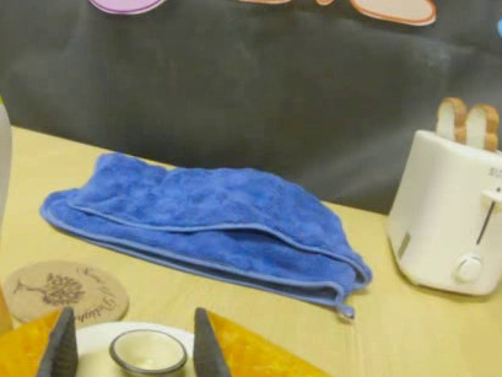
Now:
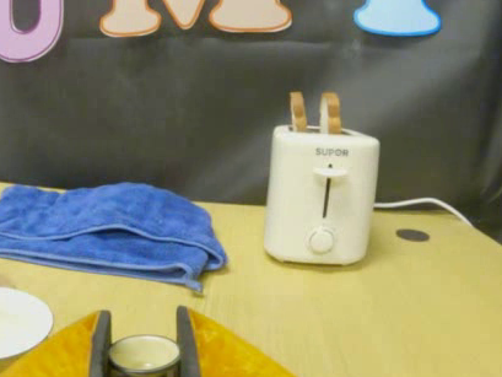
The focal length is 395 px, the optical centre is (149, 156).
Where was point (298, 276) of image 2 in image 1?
[431, 304]
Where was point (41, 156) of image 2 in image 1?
[132, 119]
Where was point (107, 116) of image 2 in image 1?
[219, 87]
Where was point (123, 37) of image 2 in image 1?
[250, 2]
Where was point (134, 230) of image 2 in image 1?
[276, 233]
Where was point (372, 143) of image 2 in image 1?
out of view
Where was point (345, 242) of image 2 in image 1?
[489, 273]
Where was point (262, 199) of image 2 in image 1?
[383, 207]
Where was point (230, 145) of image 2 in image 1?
[351, 139]
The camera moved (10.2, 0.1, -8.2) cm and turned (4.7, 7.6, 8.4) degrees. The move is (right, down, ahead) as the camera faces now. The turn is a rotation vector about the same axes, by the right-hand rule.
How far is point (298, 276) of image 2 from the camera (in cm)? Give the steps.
In image 1: (431, 304)
Lens distortion: too large to triangulate
Depth by eye ≈ 39.6 cm
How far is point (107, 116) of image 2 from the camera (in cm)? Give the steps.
In image 1: (219, 87)
Lens distortion: too large to triangulate
Depth by eye ≈ 80.0 cm
